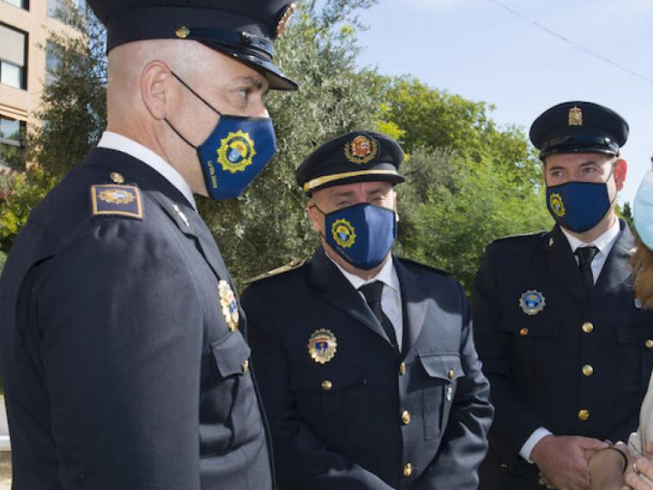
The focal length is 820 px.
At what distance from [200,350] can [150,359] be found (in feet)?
0.48

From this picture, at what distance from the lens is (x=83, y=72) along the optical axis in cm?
1216

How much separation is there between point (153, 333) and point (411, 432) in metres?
1.66

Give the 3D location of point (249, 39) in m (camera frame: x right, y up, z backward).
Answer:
(-0.19, 0.51, -2.11)

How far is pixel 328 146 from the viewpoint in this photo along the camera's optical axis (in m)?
3.42

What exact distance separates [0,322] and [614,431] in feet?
7.91

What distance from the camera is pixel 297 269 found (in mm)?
3335

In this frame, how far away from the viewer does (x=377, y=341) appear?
122 inches

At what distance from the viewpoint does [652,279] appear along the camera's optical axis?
2.33m

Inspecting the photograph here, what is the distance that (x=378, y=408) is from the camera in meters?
3.03

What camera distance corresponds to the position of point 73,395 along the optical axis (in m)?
1.56

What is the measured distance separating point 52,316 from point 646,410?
1.56m

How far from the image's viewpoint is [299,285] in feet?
10.7

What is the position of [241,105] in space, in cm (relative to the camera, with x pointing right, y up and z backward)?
(-21, 35, -211)

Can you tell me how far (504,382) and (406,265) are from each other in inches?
26.1

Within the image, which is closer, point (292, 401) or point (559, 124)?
point (292, 401)

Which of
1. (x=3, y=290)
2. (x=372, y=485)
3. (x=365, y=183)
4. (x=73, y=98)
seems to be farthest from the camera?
(x=73, y=98)

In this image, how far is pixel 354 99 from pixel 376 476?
36.4ft

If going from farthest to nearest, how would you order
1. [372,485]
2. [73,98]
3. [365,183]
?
[73,98] > [365,183] > [372,485]

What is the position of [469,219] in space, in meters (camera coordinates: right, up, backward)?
(3.12, 0.56, -17.77)

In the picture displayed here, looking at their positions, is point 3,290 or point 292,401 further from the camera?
point 292,401

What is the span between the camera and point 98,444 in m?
1.54
